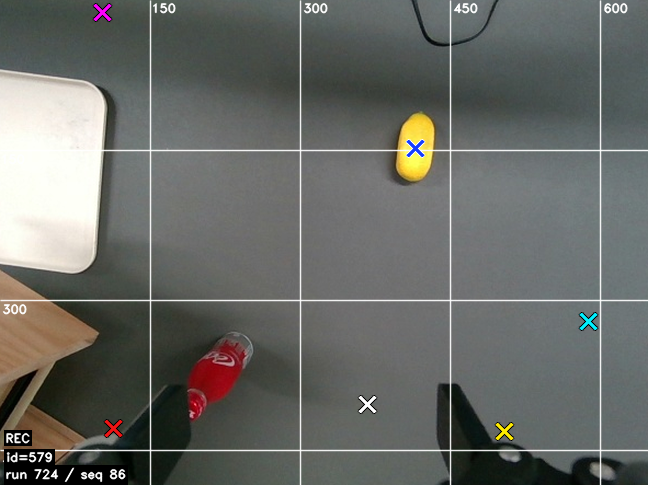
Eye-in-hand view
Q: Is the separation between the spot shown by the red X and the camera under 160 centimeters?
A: yep
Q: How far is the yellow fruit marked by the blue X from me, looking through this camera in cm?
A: 53.8
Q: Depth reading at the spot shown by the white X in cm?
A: 62.1
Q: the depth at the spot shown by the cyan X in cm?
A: 59.9
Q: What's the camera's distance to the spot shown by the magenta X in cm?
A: 58.6
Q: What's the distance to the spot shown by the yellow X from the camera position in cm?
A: 61.7
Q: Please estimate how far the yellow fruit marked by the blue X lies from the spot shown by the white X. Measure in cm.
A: 37.4
